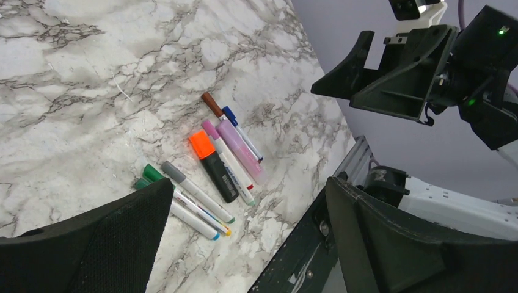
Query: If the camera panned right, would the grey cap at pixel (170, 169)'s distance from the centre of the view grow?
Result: yes
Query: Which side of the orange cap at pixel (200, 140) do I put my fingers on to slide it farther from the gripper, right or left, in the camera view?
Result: right
